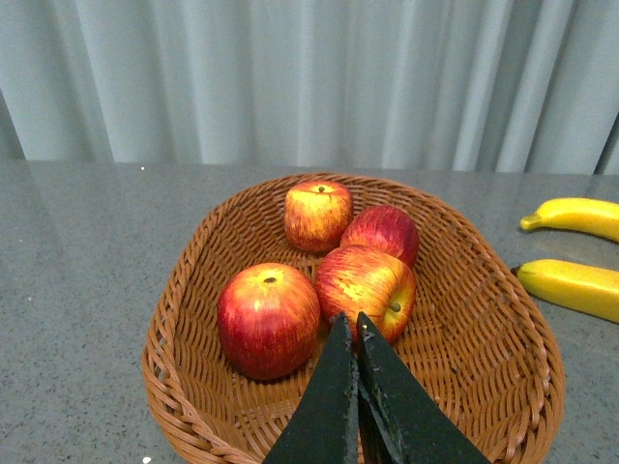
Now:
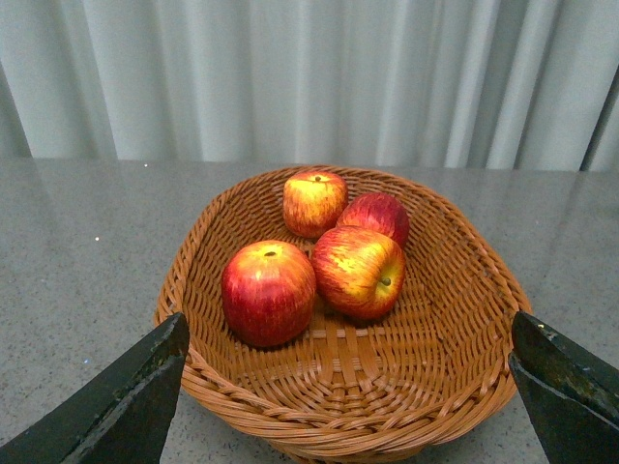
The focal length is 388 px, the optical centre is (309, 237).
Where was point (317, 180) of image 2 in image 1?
[321, 191]
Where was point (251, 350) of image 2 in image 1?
[250, 383]
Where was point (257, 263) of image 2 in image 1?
[256, 291]
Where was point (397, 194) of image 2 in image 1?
[406, 205]
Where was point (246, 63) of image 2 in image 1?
[246, 62]
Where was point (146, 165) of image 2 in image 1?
[143, 168]
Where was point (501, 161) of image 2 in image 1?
[512, 164]
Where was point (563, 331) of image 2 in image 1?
[585, 358]
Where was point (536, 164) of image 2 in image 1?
[548, 167]
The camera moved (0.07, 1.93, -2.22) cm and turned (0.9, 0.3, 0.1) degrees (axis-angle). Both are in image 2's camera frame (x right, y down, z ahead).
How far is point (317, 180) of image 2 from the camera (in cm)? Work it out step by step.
Match in image 1: (321, 191)
Lens distortion: small
Without the rotation = (321, 191) rotated by (-0.9, -0.3, -0.1) degrees = (319, 197)
Parallax in y = 197 − 180 = 17 px
Pixels from centre = 197 − 237 = -40 px
Depth = (focal length × move down − pixels from centre × move ahead) / parallax = (388 × 1.93 − (-40) × (-2.22)) / 17 = (748.84 − 88.8) / 17 = 660.04 / 17 = 38.8 cm
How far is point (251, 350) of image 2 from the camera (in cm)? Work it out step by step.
Match in image 1: (250, 383)
Lens distortion: small
Without the rotation = (250, 383) rotated by (-0.9, -0.3, -0.1) degrees = (248, 390)
Parallax in y = 390 − 350 = 40 px
Pixels from centre = 390 − 237 = 153 px
Depth = (focal length × move down − pixels from centre × move ahead) / parallax = (388 × 1.93 − 153 × (-2.22)) / 40 = (748.84 − (-339.66)) / 40 = 1088.5 / 40 = 27.2 cm
